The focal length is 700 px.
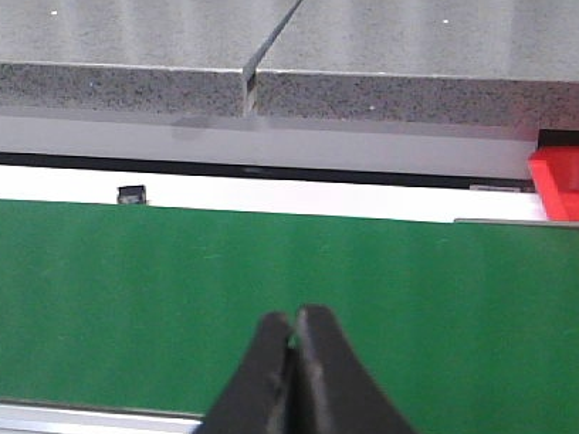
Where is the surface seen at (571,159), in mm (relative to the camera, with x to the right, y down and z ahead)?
(213, -44, 528)

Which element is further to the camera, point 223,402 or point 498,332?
point 498,332

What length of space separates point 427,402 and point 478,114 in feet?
0.990

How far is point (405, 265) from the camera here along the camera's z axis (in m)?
0.341

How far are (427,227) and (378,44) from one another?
0.854 ft

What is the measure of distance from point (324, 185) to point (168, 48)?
17.4 cm

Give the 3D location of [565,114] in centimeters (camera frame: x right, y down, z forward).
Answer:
(19.9, -7.4, 50.3)

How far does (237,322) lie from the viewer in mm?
306

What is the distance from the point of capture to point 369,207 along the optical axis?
53.1 cm

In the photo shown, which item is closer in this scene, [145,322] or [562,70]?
[145,322]

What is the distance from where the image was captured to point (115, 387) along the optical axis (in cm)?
27.3

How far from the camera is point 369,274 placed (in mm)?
334

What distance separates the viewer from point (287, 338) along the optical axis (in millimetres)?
102

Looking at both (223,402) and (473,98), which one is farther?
(473,98)

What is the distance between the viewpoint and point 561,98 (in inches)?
19.58

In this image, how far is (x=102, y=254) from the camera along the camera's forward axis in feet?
1.160

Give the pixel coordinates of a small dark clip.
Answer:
(129, 195)

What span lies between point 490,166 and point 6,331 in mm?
384
